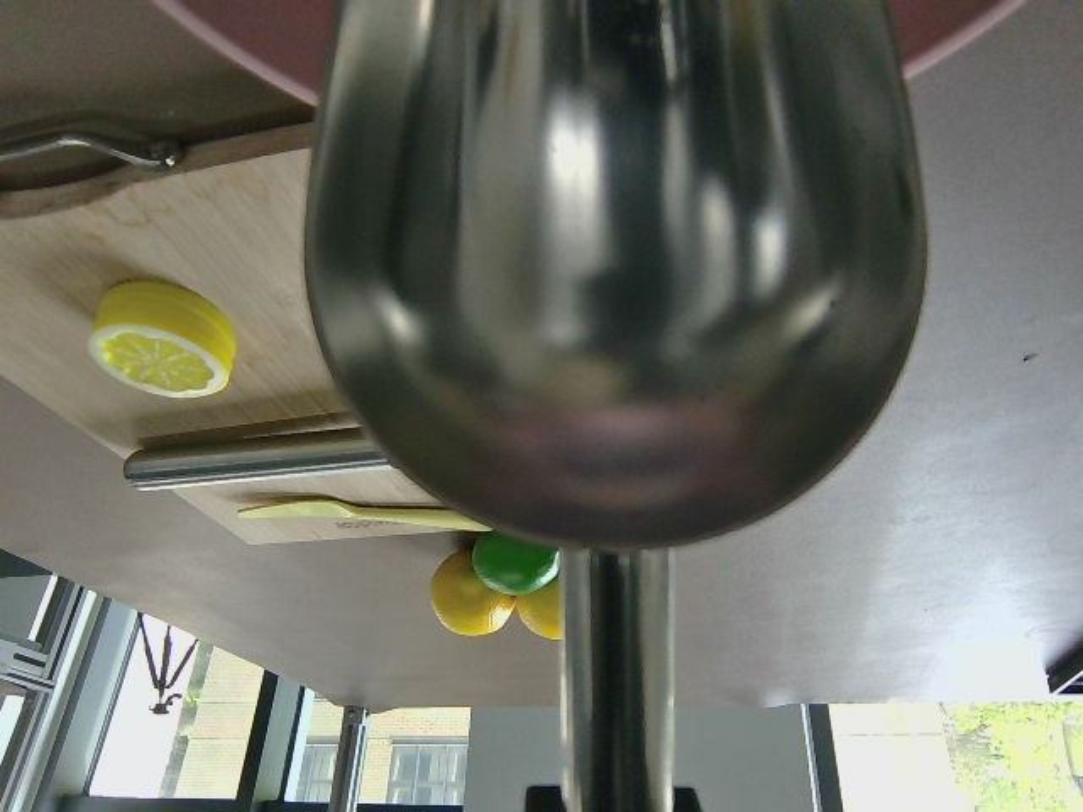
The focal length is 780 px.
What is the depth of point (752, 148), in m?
0.084
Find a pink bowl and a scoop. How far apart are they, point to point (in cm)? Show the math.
Pink bowl: at (280, 38), depth ~ 15.1 cm
Scoop: at (618, 229), depth ~ 8.5 cm
Gap across the image ~ 7.8 cm
Depth gap = 15.1 - 8.5 = 6.6 cm
Total distance = sqrt(gap across the image**2 + depth gap**2) = sqrt(7.8**2 + 6.6**2) = 10.2 cm
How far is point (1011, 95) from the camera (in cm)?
26.1
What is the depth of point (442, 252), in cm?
9.0
